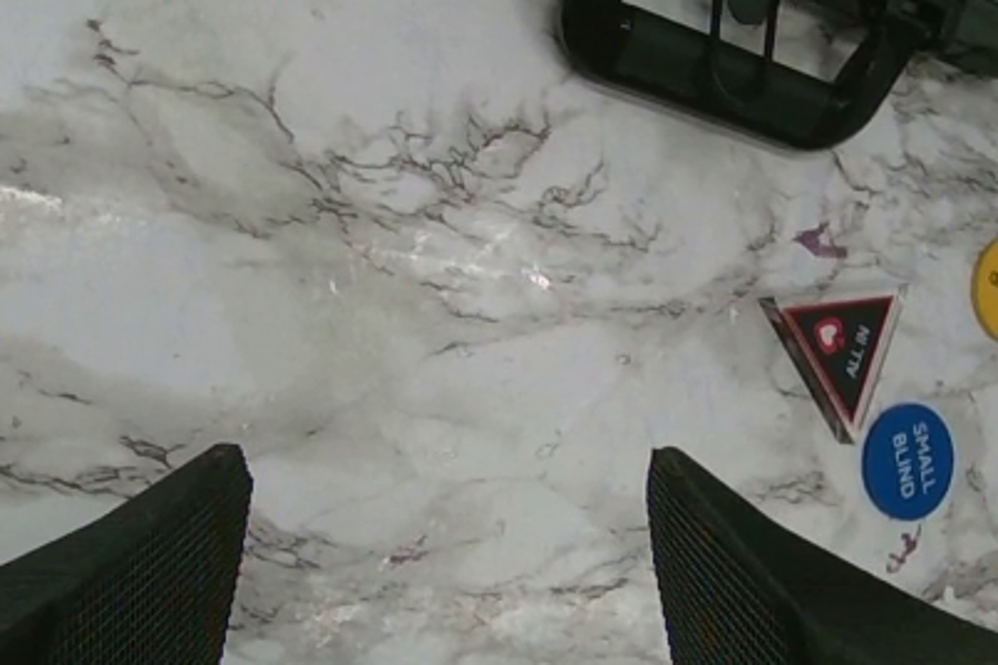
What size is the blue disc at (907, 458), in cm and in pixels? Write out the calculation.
Physical size ≈ 4.7 cm
Edge pixels: (907, 405), (907, 519)
Size in the image = 519 - 405 = 114 px
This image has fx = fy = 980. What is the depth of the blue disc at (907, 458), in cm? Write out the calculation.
Depth = focal length * physical size / size in the image = 980 * 4.7 / 114 = 40.4 cm
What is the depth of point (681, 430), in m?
0.36
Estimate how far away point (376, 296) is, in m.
0.31
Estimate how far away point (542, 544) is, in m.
0.34
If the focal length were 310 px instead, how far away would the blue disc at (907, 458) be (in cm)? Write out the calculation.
Depth = focal length * physical size / size in the image = 310 * 4.7 / 114 = 12.8 cm
